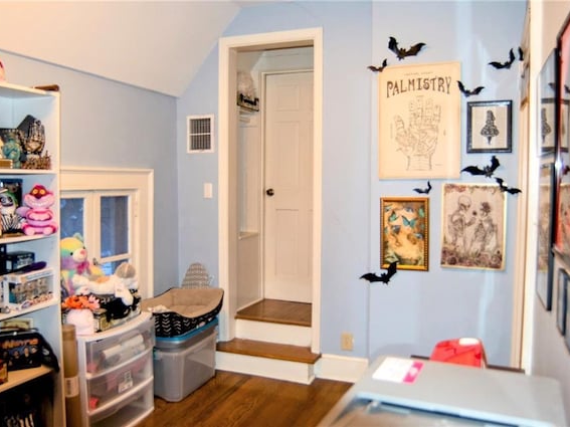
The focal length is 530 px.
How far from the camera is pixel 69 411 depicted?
2.45 m

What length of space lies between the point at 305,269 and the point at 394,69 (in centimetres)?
194

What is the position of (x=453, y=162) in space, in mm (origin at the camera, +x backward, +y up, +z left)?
(-2929, 288, -950)

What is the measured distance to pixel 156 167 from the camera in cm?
360

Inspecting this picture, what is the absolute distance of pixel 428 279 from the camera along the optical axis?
3.02 m

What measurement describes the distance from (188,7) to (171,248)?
5.34ft

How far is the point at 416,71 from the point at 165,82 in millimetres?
1655

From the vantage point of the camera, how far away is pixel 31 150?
7.71 ft

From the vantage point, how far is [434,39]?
295 centimetres

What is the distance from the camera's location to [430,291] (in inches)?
119

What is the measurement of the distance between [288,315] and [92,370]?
1647mm

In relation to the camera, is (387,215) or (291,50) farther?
(291,50)

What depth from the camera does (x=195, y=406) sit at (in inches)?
121

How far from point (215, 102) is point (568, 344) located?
9.77 feet

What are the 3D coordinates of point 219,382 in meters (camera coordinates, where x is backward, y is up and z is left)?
(-3.41, -1.09, 0.42)

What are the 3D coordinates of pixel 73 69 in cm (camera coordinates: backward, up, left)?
(-288, 78, 114)

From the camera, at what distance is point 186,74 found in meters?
3.66

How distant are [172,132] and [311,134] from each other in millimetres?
1167

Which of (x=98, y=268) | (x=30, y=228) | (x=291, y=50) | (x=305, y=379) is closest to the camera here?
(x=30, y=228)

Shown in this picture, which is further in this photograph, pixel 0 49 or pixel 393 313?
pixel 393 313

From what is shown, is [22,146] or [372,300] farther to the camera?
[372,300]

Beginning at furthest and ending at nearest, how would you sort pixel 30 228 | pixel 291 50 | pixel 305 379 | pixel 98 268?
pixel 291 50
pixel 305 379
pixel 98 268
pixel 30 228

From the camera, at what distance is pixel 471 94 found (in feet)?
9.46
